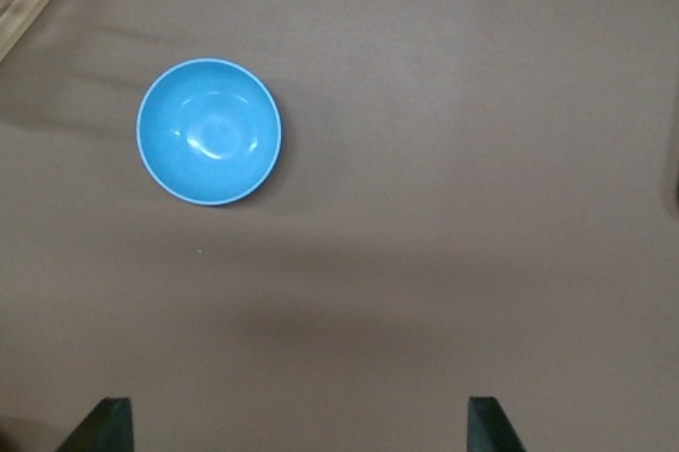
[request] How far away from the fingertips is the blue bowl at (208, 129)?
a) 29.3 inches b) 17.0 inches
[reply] b
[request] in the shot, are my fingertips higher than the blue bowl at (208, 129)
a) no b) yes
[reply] a
